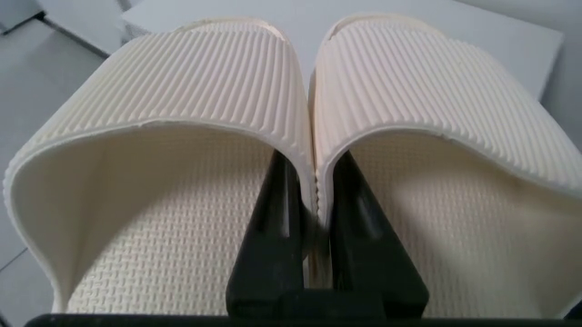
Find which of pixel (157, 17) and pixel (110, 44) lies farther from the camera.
It's pixel (110, 44).
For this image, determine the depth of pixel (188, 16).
Around 0.524 meters.
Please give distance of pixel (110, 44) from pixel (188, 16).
~0.522 meters
